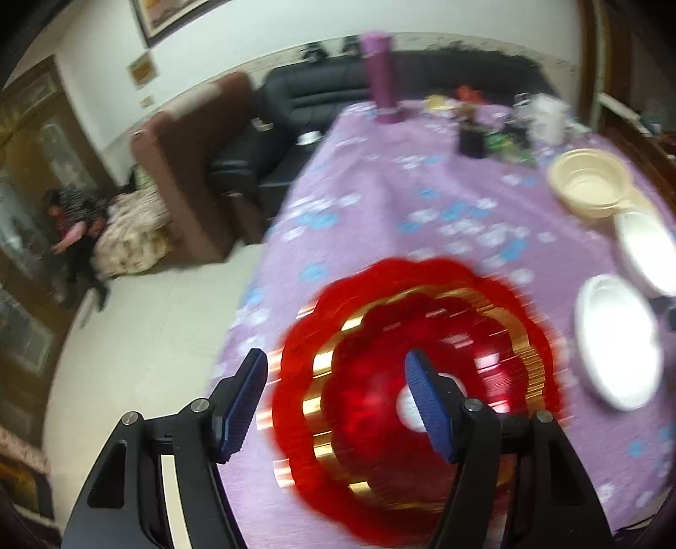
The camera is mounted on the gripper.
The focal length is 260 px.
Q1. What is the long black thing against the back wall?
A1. It is a black sofa.

Q2. What's the z-distance of the brown armchair at pixel (x=185, y=168) from the camera? Answer in a sentence.
A2. The distance from the camera to the brown armchair at pixel (x=185, y=168) is 98.6 centimeters.

Q3. From the brown armchair at pixel (x=185, y=168), how far is the dark cup at pixel (x=472, y=135)? Reply in plain English.
A3. Straight-line distance, the brown armchair at pixel (x=185, y=168) to the dark cup at pixel (x=472, y=135): 118.4 centimeters.

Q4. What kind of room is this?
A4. A living room

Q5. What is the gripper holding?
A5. Nothing, it's open

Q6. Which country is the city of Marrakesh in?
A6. Morocco

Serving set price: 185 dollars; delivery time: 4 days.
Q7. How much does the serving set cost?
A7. The serving set costs 185 dollars.

Q8. What distance is there between the dark sofa at pixel (x=295, y=118) and the table at pixel (x=380, y=202)? Answer in a sentence.
A8. The Euclidean distance from the dark sofa at pixel (x=295, y=118) to the table at pixel (x=380, y=202) measures 133.7 centimeters.

Q9. Tell me how far into the scene the purple bottle at pixel (x=382, y=75) sits, measured from the camera. Answer in a sentence.
A9. Seen from the camera, the purple bottle at pixel (x=382, y=75) lies at a depth of 39.6 centimeters.

